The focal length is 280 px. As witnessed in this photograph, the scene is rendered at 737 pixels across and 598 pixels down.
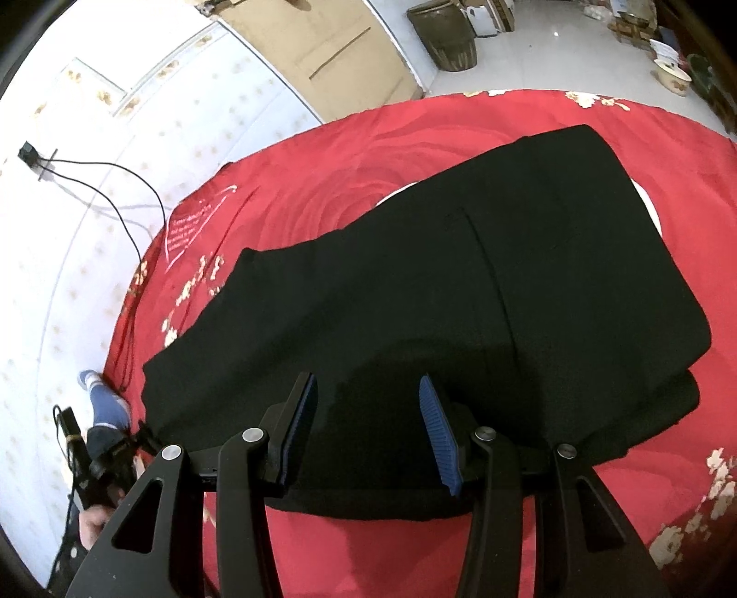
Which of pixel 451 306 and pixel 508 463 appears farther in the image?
pixel 451 306

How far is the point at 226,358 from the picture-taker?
24.6 cm

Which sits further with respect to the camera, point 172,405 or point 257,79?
point 257,79

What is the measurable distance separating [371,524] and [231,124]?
0.88 m

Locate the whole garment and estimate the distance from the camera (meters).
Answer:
(438, 299), 0.152 meters

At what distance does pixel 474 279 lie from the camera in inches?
5.65

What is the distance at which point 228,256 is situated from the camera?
1.091 ft

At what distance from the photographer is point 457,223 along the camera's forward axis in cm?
16.2

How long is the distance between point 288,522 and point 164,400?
0.26 metres

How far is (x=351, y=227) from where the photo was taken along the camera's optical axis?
0.690ft

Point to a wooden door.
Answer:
(322, 50)

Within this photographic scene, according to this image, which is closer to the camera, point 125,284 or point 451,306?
point 451,306

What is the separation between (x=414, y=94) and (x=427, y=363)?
1677mm

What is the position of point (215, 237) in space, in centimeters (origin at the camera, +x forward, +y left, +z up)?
(38.7, 23.5, 11.2)

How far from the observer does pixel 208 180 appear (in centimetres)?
58.1

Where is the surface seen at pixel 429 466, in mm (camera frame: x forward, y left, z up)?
(124, -32, -79)

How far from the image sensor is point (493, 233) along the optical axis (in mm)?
144

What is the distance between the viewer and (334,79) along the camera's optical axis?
836mm

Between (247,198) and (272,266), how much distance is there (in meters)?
0.21

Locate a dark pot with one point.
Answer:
(449,39)
